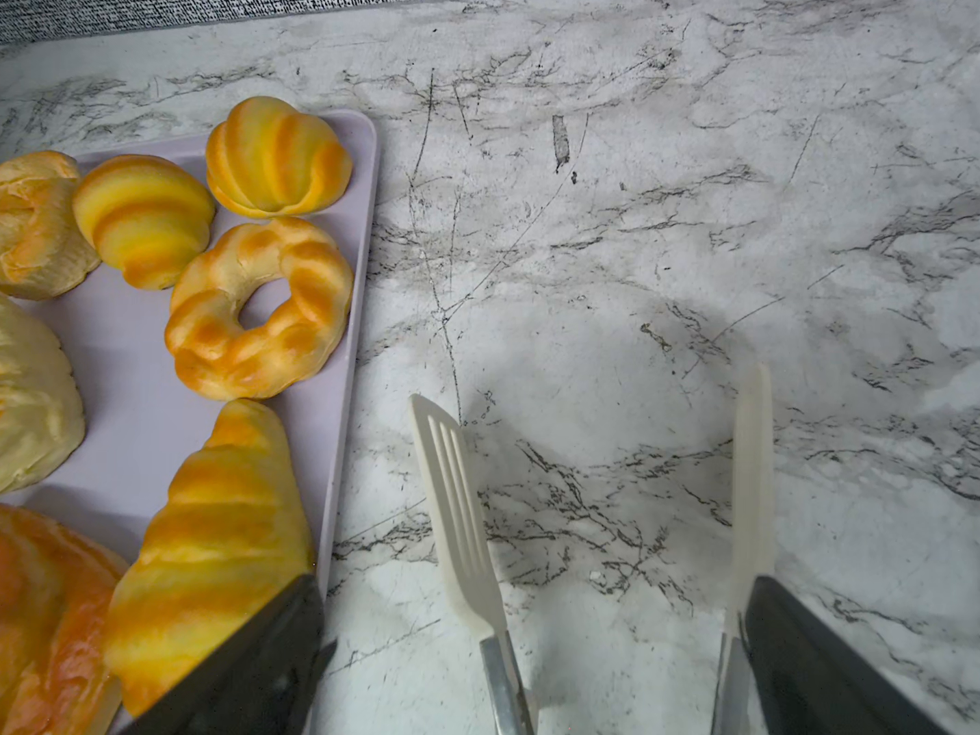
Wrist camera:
gripper has to go left to reach the lilac tray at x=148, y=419? yes
gripper has to go left to reach the croissant at x=225, y=548? yes
how far ahead of the gripper tips is the lilac tray along its axis 5.9 inches
fingertips to the croissant at x=225, y=548, forward component along the gripper's axis only? 2.6 inches
